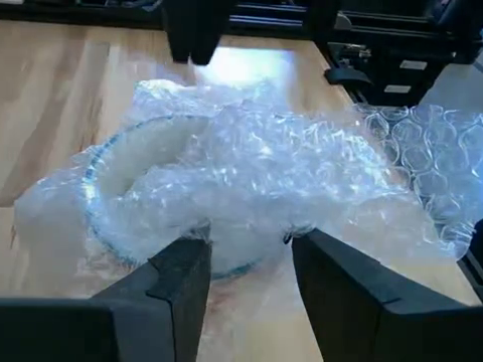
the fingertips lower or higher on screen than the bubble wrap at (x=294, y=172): lower
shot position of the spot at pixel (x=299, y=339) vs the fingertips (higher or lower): lower
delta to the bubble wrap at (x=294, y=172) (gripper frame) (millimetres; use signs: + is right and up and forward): [16, 21, 8]
